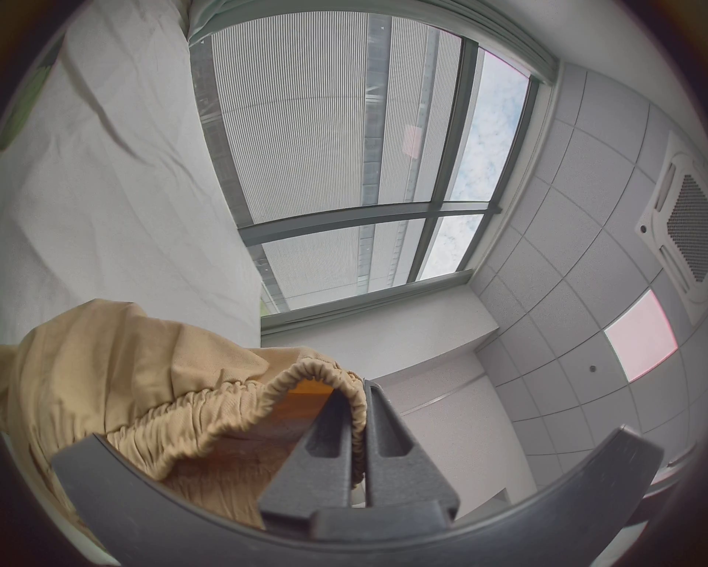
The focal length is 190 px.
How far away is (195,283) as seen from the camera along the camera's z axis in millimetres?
573

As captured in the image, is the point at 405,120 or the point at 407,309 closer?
the point at 405,120

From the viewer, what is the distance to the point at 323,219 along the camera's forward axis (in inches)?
54.06

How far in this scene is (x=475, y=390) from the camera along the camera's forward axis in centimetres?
230.9

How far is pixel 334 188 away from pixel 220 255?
2.920 ft

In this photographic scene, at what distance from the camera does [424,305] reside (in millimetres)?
2338

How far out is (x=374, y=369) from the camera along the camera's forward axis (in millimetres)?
1856

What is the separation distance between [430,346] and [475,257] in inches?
55.62

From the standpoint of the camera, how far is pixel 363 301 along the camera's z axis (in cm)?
209.1

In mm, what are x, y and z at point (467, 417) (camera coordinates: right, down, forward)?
(1602, 1860, 2091)

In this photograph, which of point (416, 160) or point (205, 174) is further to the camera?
point (416, 160)

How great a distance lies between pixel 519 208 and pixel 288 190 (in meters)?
2.25

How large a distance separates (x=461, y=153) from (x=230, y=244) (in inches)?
74.13

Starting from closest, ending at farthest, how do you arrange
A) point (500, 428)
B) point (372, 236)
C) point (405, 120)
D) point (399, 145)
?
point (405, 120), point (399, 145), point (372, 236), point (500, 428)

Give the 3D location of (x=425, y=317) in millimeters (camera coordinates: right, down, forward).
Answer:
(885, 402, 2239)

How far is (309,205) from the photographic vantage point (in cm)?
132.8

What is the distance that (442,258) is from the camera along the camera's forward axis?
2270 millimetres

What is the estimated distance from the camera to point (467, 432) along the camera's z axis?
1.97m

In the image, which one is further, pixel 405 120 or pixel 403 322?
pixel 403 322

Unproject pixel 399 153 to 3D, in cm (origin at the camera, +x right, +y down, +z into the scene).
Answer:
(33.2, -94.5, 119.2)

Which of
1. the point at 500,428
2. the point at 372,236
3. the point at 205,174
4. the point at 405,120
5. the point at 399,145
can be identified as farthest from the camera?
the point at 500,428

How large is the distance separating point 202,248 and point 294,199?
2.571 ft

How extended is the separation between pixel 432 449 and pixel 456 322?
5.574 ft
